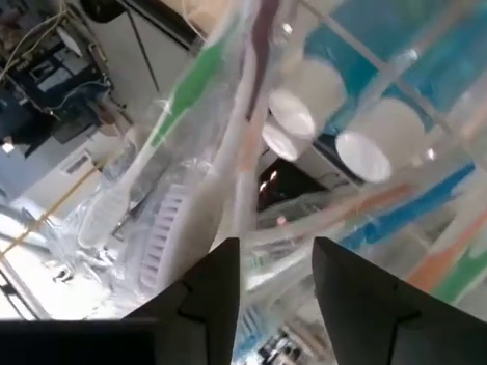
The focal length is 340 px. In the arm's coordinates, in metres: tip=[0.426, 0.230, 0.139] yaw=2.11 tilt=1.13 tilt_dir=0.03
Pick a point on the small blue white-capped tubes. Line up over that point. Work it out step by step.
Small blue white-capped tubes: pixel (422, 78)
Going straight down, the gripper lands at: (352, 171)
Offset right in the picture ≈ -0.004 m
Offset up in the picture ≈ 0.018 m
Picture right, in the arm's axes = (cos(yaw), sin(yaw)) = (cos(2.11), sin(2.11)) = (-0.513, 0.858)
Picture up, in the arm's axes = (-sin(yaw), cos(yaw)) = (-0.858, -0.513)
Move = offset right · picture right + offset up · picture up = -0.004 · (-0.513, 0.858) + 0.018 · (-0.858, -0.513) = (-0.013, -0.013) m
Target = tip + move = (0.426, 0.230) + (-0.013, -0.013) = (0.413, 0.217) m
Length of the move = √((-0.013)² + (-0.013)²) = 0.018 m
Lined up before the move (within 0.02 m)? 0.018 < 0.02, so yes
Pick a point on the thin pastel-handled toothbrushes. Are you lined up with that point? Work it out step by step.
Thin pastel-handled toothbrushes: pixel (205, 72)
Going straight down, the gripper lands at: (352, 171)
Offset right in the picture ≈ -0.074 m
Offset up in the picture ≈ -0.011 m (measured in the arm's xy plane; from this camera angle, the point appears above the landing spot)
Picture right, in the arm's axes = (cos(yaw), sin(yaw)) = (cos(2.11), sin(2.11)) = (-0.513, 0.858)
Picture up, in the arm's axes = (-sin(yaw), cos(yaw)) = (-0.858, -0.513)
Move = offset right · picture right + offset up · picture up = -0.074 · (-0.513, 0.858) + (-0.011) · (-0.858, -0.513) = (0.047, -0.058) m
Target = tip + move = (0.426, 0.230) + (0.047, -0.058) = (0.473, 0.172) m
Length of the move = √(0.047² + (-0.058)²) = 0.075 m
Lined up (within 0.02 m)? 0.075 ≥ 0.02, so no
